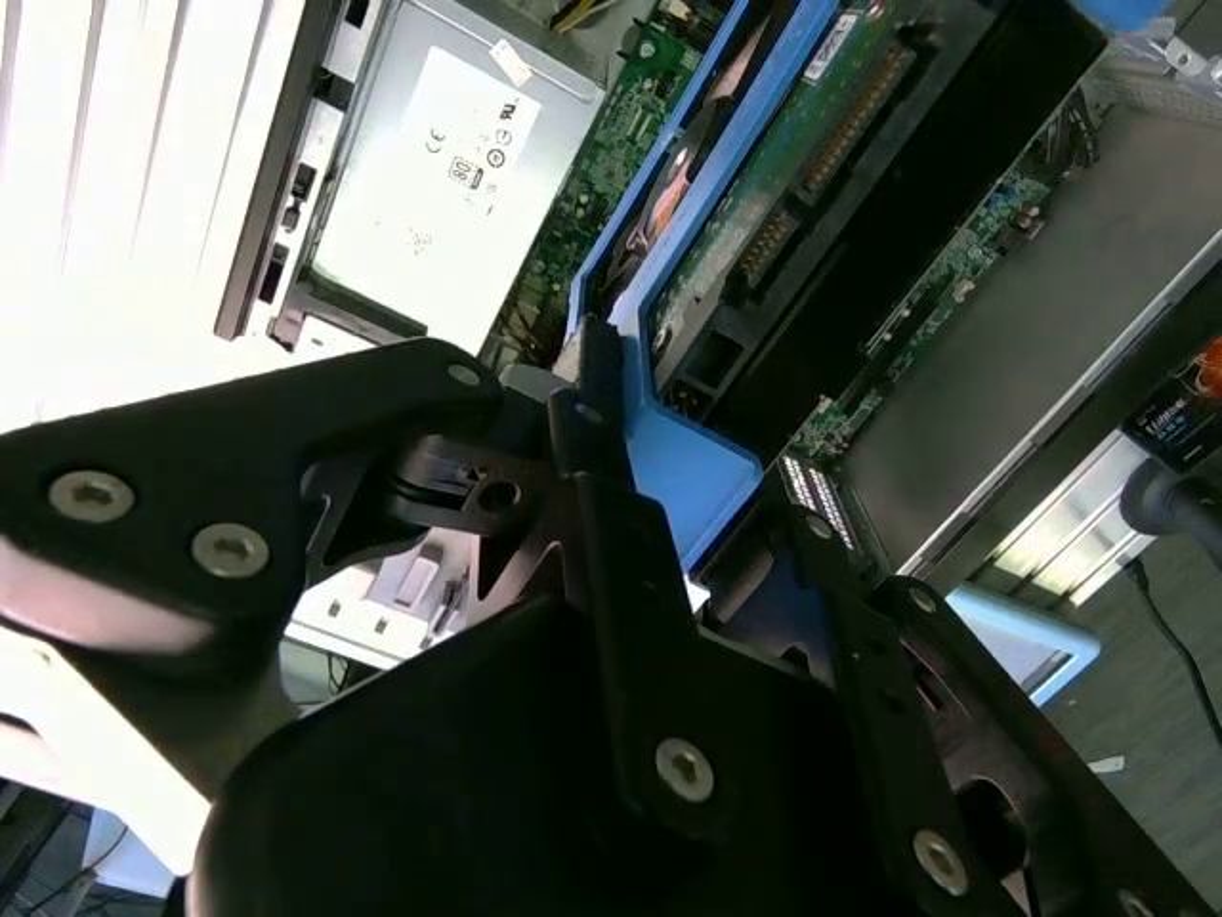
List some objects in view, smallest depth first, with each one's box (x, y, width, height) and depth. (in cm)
- black plastic part: [313, 67, 42, 46]; 26.3 cm
- black plastic part: [290, 162, 27, 39]; 27.7 cm
- black plastic part: [258, 243, 30, 59]; 30.0 cm
- green circuit board: [493, 23, 208, 340]; 39.3 cm
- green circuit board: [792, 170, 260, 292]; 42.9 cm
- black plastic part: [1121, 458, 101, 111]; 54.2 cm

